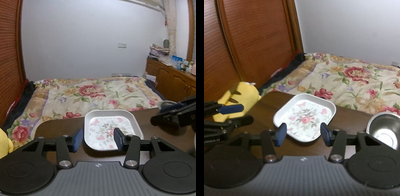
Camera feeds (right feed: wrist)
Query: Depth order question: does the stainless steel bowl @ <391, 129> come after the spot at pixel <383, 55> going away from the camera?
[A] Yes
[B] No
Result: [B]
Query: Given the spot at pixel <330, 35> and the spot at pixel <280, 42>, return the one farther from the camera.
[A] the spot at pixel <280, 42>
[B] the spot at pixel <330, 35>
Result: [B]
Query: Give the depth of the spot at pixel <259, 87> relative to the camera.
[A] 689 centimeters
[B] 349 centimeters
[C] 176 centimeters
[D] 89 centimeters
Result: [D]
